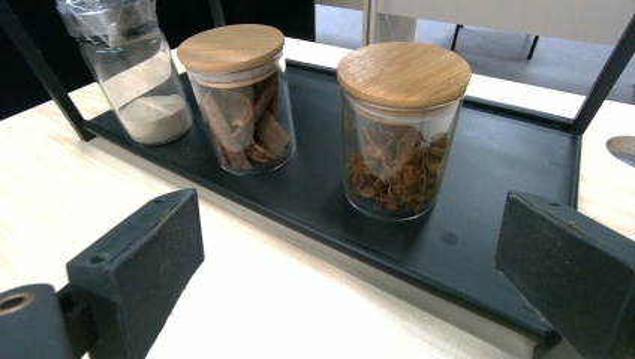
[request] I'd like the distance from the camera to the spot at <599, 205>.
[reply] Roughly 21.9 centimetres.
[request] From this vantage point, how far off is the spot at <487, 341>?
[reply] Roughly 15.9 centimetres.
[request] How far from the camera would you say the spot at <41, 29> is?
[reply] Roughly 68.0 centimetres.
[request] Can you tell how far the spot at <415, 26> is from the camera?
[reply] Roughly 200.6 centimetres.
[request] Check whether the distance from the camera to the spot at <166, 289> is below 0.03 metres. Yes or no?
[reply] No.
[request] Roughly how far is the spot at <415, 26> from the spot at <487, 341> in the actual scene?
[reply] Roughly 218.0 centimetres.
